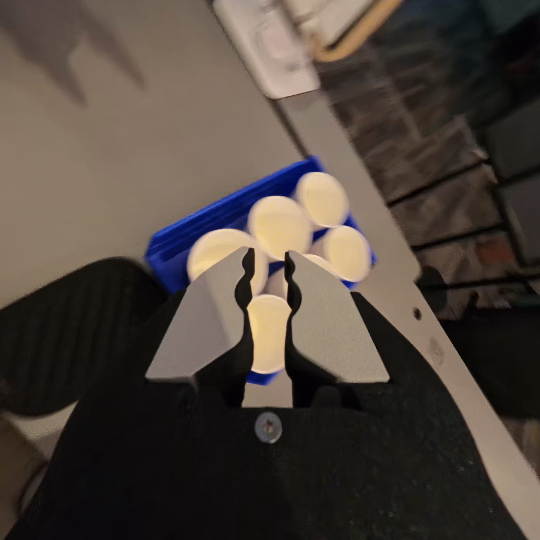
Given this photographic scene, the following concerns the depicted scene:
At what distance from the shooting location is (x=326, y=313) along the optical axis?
0.273 feet

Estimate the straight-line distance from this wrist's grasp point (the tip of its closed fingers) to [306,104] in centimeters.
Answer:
55.0

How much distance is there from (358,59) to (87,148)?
8.740 ft

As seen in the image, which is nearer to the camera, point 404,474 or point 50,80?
point 404,474

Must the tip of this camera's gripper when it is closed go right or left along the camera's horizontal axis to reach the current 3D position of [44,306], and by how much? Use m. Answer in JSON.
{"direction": "left", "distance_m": 0.249}

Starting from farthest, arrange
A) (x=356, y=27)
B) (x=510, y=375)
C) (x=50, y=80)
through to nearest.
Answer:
(x=510, y=375), (x=356, y=27), (x=50, y=80)

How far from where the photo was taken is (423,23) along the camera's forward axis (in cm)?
295.4

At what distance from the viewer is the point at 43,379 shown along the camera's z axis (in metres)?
0.240

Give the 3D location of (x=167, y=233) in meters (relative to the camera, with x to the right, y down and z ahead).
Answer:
(-0.114, -0.040, 0.252)

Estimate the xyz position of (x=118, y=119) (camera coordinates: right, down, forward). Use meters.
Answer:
(-0.224, -0.223, 0.336)

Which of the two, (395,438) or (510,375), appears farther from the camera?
(510,375)

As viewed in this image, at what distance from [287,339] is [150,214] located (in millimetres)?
335

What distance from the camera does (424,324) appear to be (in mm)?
652

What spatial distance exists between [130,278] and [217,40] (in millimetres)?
488

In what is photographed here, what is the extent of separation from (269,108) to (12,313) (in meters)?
0.526

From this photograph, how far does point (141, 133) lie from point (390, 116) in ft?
8.304

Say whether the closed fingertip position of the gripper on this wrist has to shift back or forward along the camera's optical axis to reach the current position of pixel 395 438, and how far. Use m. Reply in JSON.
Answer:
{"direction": "back", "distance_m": 0.096}

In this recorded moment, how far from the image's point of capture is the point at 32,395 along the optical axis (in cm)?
23.4

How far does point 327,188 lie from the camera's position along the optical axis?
35.9 centimetres

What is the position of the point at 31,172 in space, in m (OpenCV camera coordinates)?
(-0.295, -0.120, 0.280)

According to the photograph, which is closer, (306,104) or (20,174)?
(20,174)

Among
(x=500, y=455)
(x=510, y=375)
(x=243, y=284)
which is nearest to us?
(x=243, y=284)

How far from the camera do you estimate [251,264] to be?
4.92 inches

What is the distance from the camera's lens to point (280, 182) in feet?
1.203

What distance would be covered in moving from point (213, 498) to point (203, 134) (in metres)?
0.463

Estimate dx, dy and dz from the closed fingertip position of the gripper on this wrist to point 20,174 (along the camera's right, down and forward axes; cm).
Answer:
(-30.2, -10.6, 13.2)

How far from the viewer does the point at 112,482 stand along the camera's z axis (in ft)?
0.134
